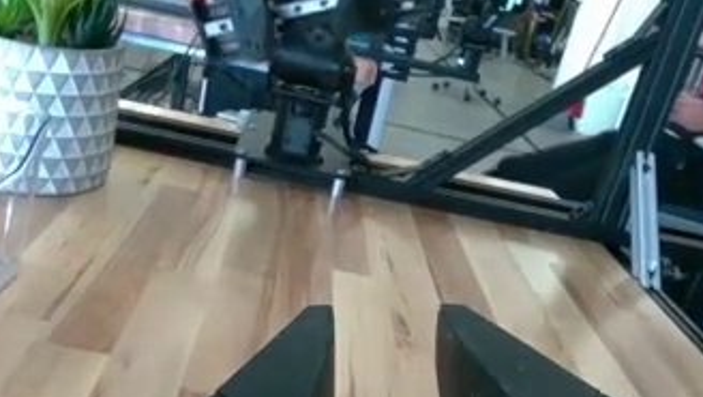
Between the spot at column 635, row 277 and the spot at column 599, row 166, how much farther out is the latter? Tell me briefly.
Answer: About 14.6 cm further away.
How far from the camera would you say the spot at column 669, row 312 is? Tell me briefly.
Answer: Depth: 65.0 cm.
From the camera, how far is the spot at column 629, row 288? Tell me briefly.
Answer: Estimated at 68.8 cm.
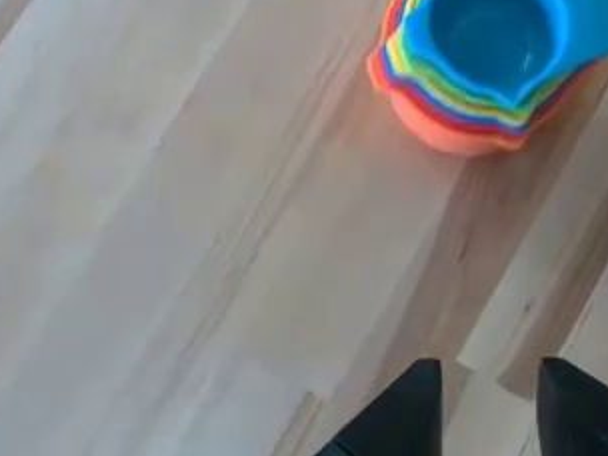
How far from the camera would you say the spot at column 9, row 347 is? Tell me briefly.
Answer: Depth: 33.2 cm.
From the camera, how far is the spot at column 153, row 75? Tell me briefly.
Answer: Estimated at 34.4 cm.
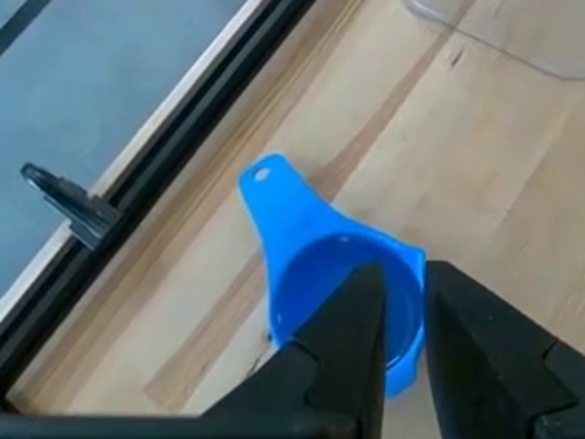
How far from the camera would you say the spot at column 582, row 296 is? Tell me briefly.
Answer: Depth: 30.4 cm.
From the camera, how far is the spot at column 94, row 370? Tell me briefly.
Answer: Estimated at 36.7 cm.
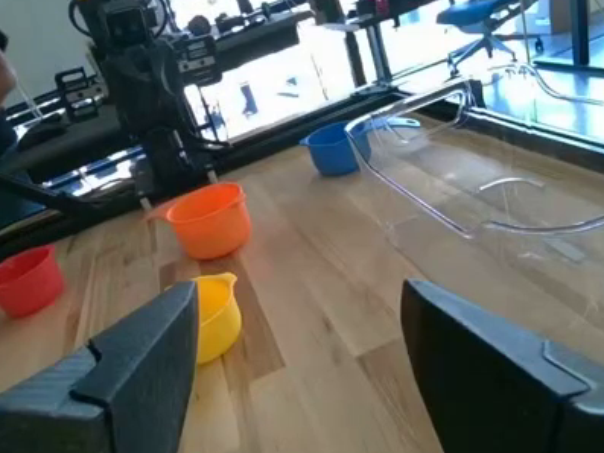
How far from the camera would you say the spot at column 399, row 371 is? Tell me briefly.
Answer: Depth: 32.0 cm.
From the camera, how far is the spot at column 81, row 227? Tell me briefly.
Answer: Estimated at 72.5 cm.
